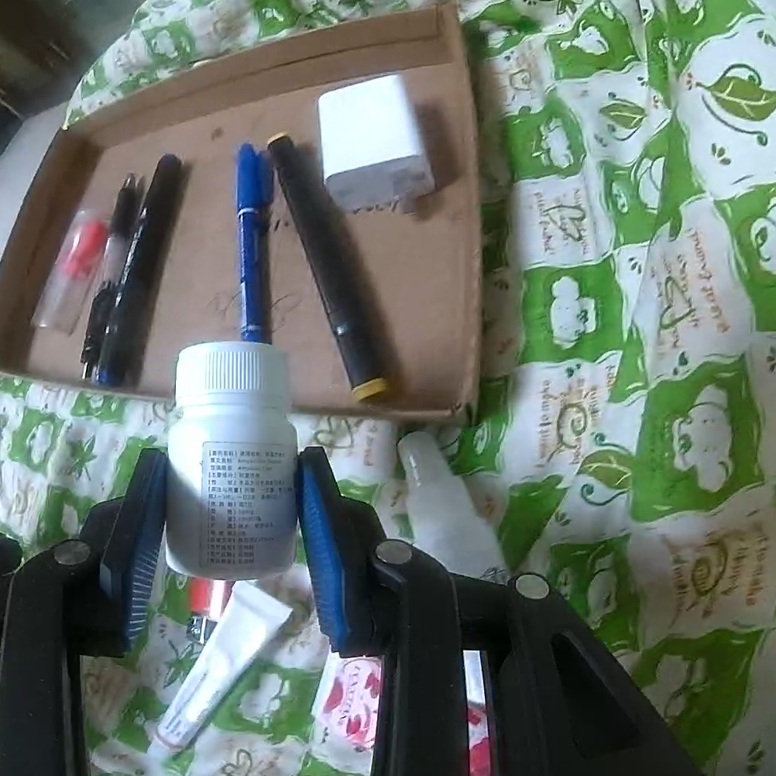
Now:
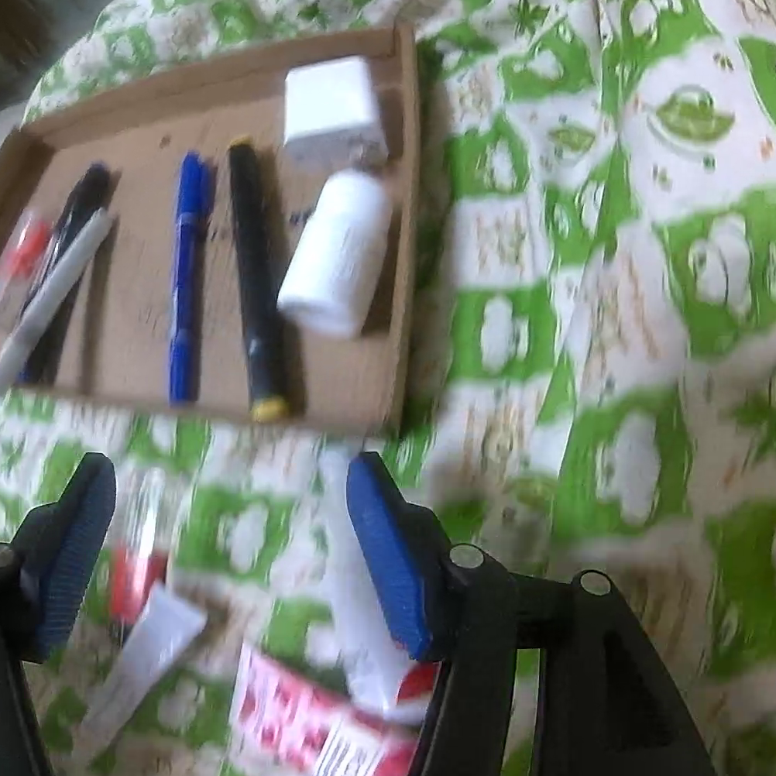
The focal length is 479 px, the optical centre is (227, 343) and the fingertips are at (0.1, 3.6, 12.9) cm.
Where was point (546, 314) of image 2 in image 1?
[612, 290]
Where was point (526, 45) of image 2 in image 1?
[569, 22]
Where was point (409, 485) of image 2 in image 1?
[488, 466]
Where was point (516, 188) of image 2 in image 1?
[573, 166]
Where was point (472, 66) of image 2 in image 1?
[518, 44]
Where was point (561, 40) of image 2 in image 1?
[603, 16]
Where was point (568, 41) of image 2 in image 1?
[610, 17]
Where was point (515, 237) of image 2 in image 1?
[576, 215]
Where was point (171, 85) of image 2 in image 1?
[217, 78]
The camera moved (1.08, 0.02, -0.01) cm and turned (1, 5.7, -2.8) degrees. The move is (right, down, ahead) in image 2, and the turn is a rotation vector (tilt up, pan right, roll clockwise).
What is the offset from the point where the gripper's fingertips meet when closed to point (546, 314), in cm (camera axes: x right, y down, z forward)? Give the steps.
Same point in image 1: (612, 290)
Lens distortion: too large to triangulate
Estimated depth ≈ 13.7 cm
Right of the camera ≈ 10.9 cm
Down from the camera ≈ -1.0 cm
Offset = (right, down, depth) − fingertips = (10.9, -1.0, 13.7) − (0.1, 3.6, 12.9) = (10.8, -4.6, 0.8) cm
Between the fingers? no
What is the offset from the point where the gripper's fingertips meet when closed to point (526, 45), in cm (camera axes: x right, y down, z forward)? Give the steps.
Same point in image 1: (569, 22)
Lens distortion: too large to triangulate
Estimated depth ≈ 15.1 cm
Right of the camera ≈ 13.4 cm
Down from the camera ≈ -13.3 cm
Offset = (right, down, depth) − fingertips = (13.4, -13.3, 15.1) − (0.1, 3.6, 12.9) = (13.3, -16.9, 2.2) cm
Between the fingers? no
